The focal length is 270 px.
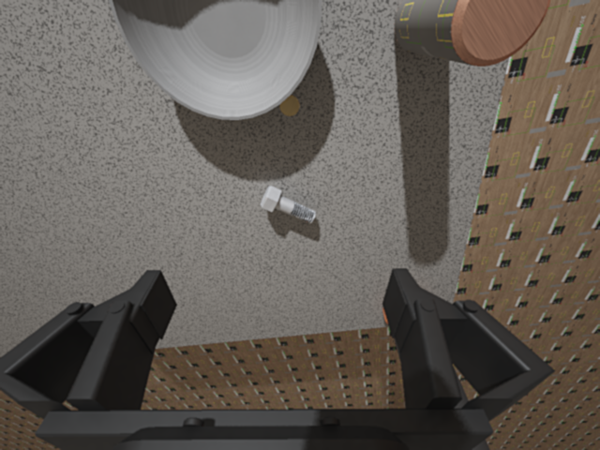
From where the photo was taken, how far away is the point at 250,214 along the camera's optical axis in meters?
0.397

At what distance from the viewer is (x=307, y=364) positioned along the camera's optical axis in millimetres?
1970

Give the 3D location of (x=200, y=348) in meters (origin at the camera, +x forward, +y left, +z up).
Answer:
(1.859, 0.694, -0.857)

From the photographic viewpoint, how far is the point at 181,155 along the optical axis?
344mm

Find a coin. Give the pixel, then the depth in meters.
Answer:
(290,106), 0.306 meters

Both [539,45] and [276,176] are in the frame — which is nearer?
[276,176]

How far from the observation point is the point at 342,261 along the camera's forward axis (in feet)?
1.478

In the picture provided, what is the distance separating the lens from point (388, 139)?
32.8cm

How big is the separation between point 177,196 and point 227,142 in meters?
0.114

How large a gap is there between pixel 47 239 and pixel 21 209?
5.8cm

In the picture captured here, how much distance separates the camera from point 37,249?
0.445 m

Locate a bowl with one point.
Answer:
[222,50]

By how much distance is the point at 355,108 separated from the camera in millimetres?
308

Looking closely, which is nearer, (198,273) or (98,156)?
(98,156)

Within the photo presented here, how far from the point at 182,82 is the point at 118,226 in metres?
0.260

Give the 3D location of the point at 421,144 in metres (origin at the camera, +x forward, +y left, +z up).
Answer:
(0.332, -0.151, 0.099)

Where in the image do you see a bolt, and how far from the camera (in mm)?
(286, 205), 359 mm

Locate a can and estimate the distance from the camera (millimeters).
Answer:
[468,28], 156 millimeters

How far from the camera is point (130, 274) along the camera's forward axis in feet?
1.563

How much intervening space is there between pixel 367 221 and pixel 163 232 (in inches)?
12.43
